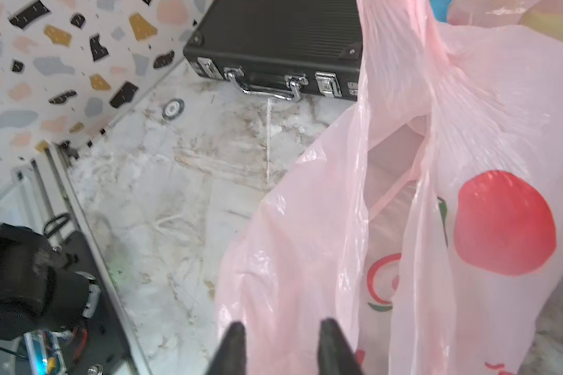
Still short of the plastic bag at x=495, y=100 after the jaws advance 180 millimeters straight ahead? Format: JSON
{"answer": false}
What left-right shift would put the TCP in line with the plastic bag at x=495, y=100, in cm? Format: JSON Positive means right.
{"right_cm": 10.7}
